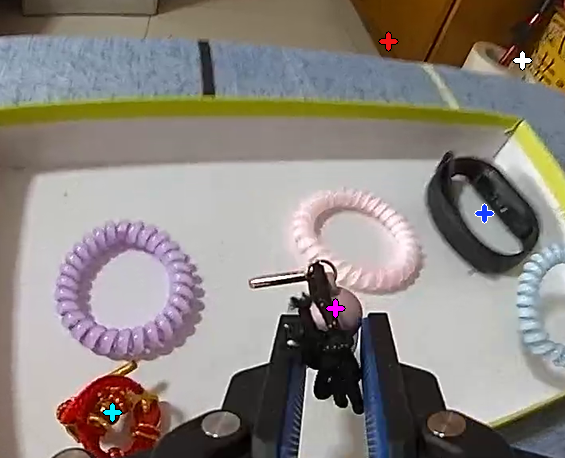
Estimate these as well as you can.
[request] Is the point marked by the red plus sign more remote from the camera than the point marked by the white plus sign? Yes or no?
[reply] yes
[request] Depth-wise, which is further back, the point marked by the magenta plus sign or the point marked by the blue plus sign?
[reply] the point marked by the blue plus sign
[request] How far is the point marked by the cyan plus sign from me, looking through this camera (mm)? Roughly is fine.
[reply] 131 mm
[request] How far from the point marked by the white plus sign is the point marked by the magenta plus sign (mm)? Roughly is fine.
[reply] 1099 mm
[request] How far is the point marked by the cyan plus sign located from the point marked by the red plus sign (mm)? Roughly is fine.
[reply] 1274 mm
